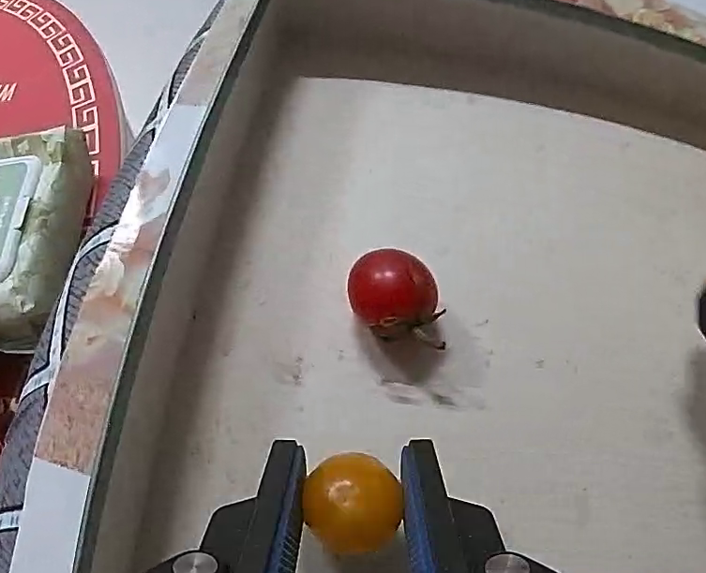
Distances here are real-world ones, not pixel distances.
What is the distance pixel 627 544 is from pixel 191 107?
194mm

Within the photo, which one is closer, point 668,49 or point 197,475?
point 197,475

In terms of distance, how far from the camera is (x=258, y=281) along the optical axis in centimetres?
16.0

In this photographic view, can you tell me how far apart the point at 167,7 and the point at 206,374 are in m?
1.06

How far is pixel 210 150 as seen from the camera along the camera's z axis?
0.479 feet

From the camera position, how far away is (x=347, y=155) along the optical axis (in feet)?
0.59

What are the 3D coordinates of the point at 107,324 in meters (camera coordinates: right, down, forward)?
(-0.071, 0.011, 0.158)

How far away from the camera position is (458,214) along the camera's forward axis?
17.0 cm

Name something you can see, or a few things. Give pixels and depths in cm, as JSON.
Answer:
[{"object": "white tray", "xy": [584, 363], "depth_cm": 15.1}, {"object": "red tomato", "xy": [392, 286], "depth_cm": 13.8}, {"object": "yellow cherry tomato", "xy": [354, 501], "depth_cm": 10.8}]

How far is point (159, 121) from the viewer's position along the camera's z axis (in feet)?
0.62

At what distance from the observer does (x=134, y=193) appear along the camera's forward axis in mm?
176

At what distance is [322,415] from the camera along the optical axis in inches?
5.68

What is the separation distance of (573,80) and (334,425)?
0.15 meters

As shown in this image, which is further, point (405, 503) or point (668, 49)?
point (668, 49)

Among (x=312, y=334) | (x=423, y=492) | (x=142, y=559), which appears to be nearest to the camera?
(x=423, y=492)

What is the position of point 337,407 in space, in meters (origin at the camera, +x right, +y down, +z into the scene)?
(-0.004, 0.031, 0.145)

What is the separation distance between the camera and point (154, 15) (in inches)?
38.48

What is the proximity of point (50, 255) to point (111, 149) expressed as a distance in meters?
0.13
